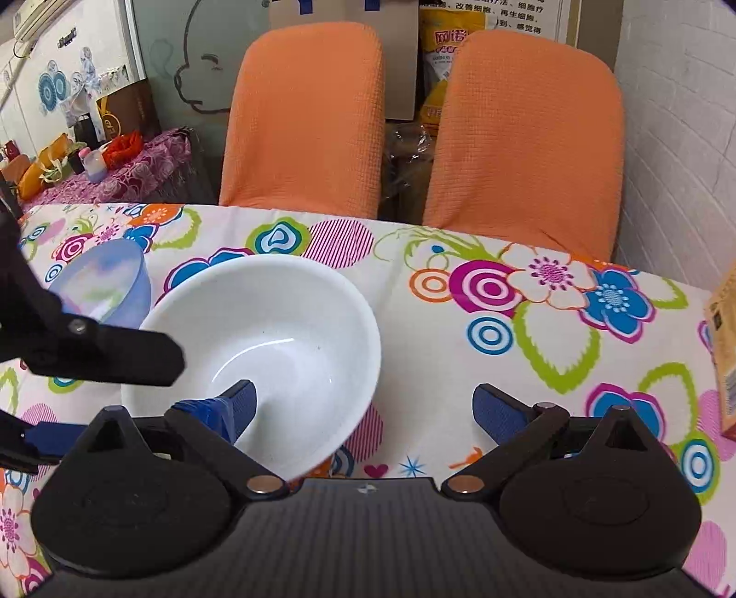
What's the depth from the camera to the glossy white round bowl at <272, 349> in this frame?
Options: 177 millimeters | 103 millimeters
177 millimeters
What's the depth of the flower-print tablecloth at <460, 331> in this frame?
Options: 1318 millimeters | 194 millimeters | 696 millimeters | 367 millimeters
194 millimeters
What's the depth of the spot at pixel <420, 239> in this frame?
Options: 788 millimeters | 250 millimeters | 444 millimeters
250 millimeters
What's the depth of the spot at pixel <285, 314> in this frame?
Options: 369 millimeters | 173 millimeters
173 millimeters
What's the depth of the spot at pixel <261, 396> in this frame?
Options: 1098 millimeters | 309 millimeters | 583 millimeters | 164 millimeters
164 millimeters
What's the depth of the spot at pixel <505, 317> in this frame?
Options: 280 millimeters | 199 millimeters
199 millimeters
